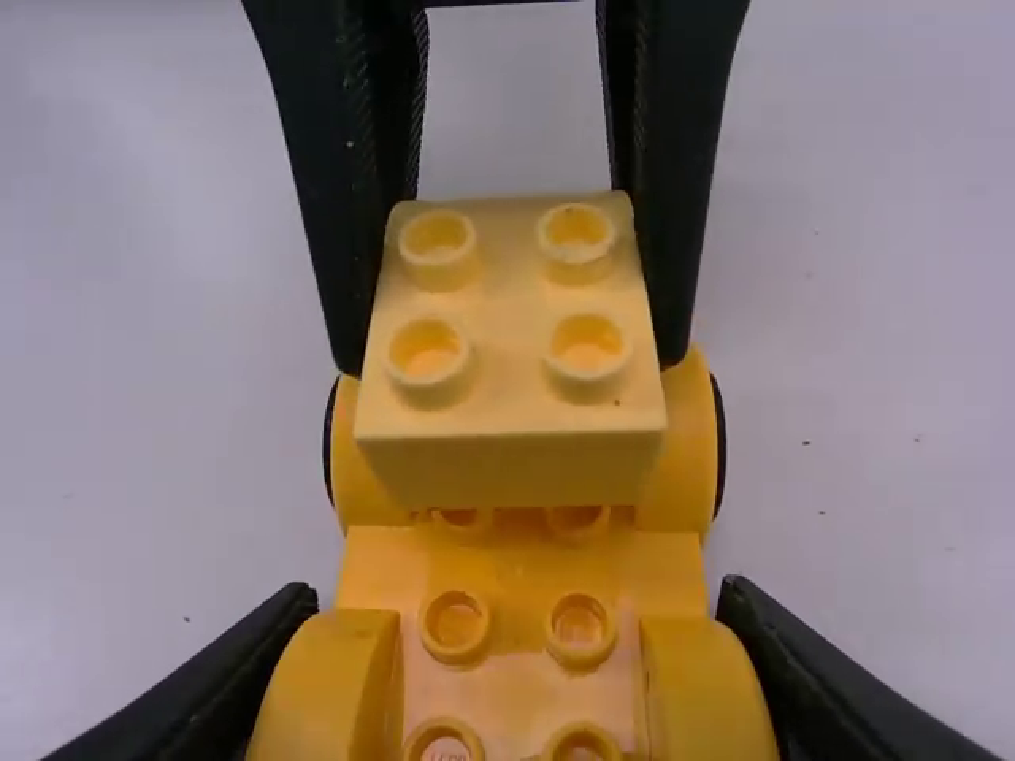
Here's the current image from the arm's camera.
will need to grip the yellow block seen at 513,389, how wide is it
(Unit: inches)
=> Roughly 1.2 inches.
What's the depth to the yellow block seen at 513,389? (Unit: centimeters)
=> Estimated at 6.6 centimeters.
